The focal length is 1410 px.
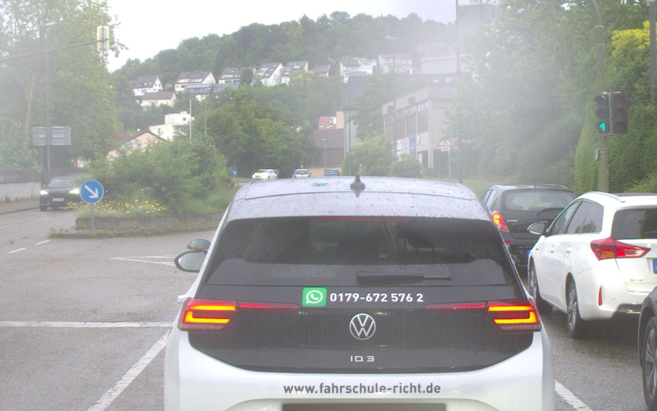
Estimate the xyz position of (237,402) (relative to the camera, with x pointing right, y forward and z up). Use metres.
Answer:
(-0.38, 5.87, -0.81)

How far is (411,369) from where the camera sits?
5838mm

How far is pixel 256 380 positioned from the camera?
5.96m

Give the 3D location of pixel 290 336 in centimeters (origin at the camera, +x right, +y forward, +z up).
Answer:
(-16, 580, -53)

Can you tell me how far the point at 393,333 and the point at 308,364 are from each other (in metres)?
0.37

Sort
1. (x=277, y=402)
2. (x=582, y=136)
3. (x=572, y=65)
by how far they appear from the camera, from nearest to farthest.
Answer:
1. (x=277, y=402)
2. (x=582, y=136)
3. (x=572, y=65)

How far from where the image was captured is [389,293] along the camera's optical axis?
5.81m

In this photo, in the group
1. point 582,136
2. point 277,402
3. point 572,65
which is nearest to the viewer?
point 277,402

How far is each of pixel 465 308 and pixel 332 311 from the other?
1.81ft

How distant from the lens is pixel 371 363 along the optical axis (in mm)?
5845

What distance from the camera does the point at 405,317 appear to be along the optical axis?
5.90 m

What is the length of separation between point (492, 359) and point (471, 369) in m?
0.10

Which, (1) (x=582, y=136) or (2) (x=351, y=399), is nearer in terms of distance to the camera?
(2) (x=351, y=399)

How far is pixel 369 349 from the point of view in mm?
5864

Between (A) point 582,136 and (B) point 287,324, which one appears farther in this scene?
(A) point 582,136

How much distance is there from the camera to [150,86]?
1407 inches

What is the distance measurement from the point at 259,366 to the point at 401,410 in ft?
2.03

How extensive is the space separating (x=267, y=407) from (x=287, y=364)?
0.65 feet

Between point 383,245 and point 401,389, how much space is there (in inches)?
23.5

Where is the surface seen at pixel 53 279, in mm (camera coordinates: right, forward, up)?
(-4242, 21821, -1125)

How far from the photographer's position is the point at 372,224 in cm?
583

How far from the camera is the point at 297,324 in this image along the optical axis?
5.87 m

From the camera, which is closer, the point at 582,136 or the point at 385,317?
the point at 385,317
